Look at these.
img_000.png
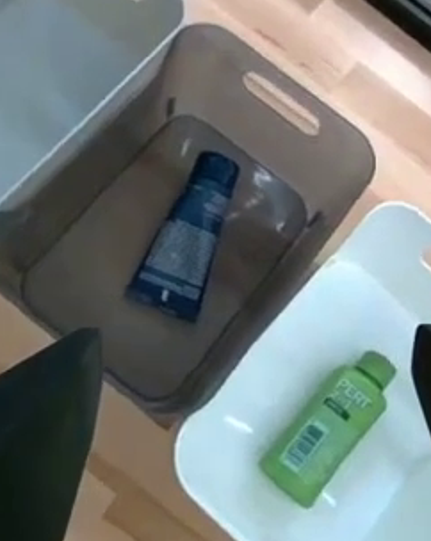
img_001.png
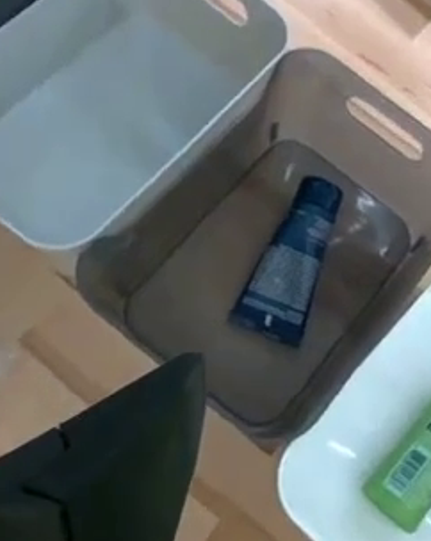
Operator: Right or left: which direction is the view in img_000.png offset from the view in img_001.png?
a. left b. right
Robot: b. right
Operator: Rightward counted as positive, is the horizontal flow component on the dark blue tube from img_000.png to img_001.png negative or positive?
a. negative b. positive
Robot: b. positive
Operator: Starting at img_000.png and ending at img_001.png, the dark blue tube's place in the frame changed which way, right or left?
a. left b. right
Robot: b. right
